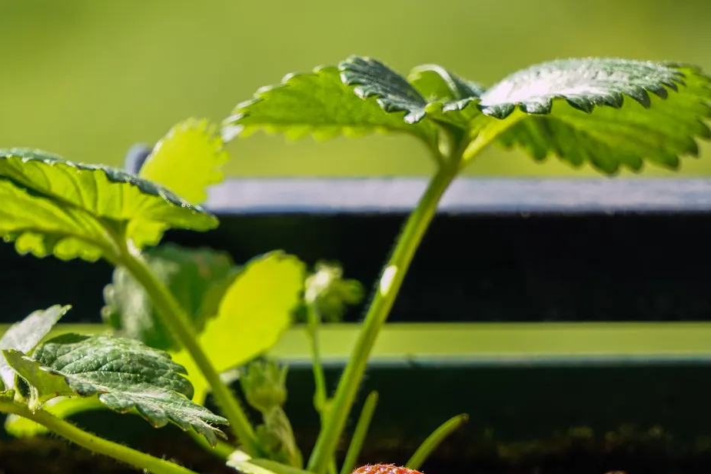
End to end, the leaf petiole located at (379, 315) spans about 96 millimetres.
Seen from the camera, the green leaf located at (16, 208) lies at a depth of 466 millimetres.
